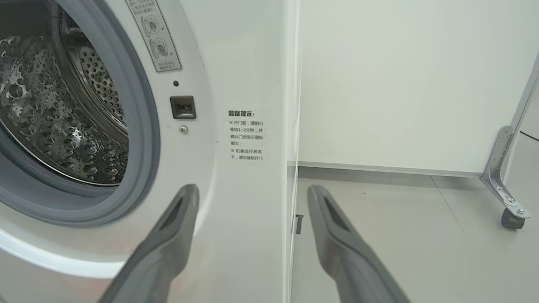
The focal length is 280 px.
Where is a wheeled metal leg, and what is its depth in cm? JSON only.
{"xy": [516, 214], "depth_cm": 67.3}
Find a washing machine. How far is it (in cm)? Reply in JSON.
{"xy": [92, 80], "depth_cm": 66.3}
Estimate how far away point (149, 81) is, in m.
0.239
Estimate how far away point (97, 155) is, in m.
0.603
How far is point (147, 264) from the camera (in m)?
0.071
